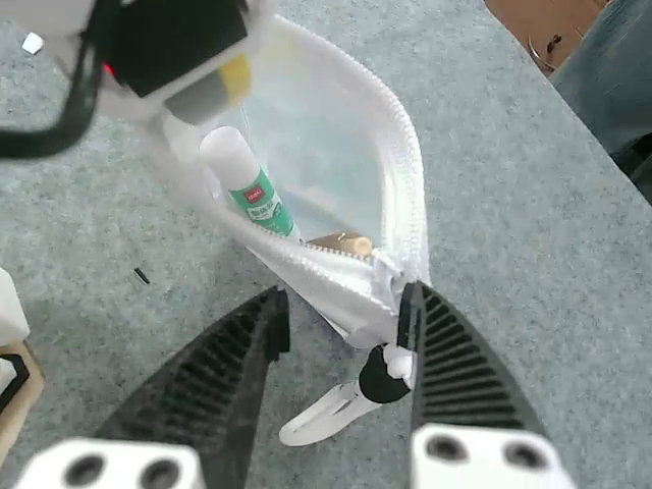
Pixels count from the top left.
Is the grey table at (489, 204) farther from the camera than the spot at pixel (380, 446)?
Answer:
yes
